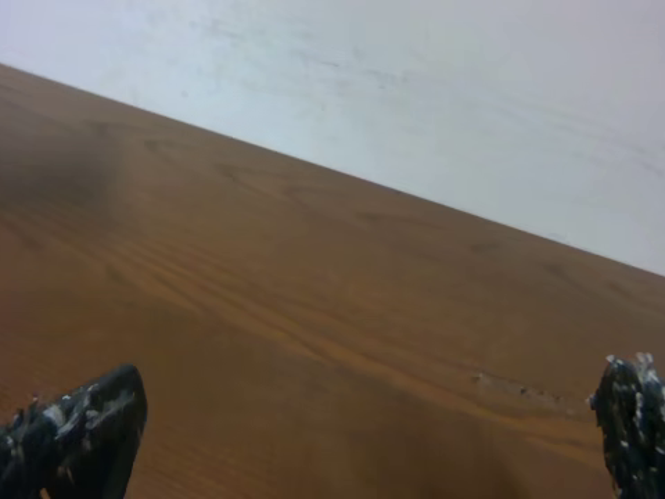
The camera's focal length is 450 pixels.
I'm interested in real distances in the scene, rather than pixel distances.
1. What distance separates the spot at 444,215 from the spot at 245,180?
254 millimetres
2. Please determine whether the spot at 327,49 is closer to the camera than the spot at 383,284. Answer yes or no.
No
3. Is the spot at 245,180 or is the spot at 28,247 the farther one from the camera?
The spot at 245,180
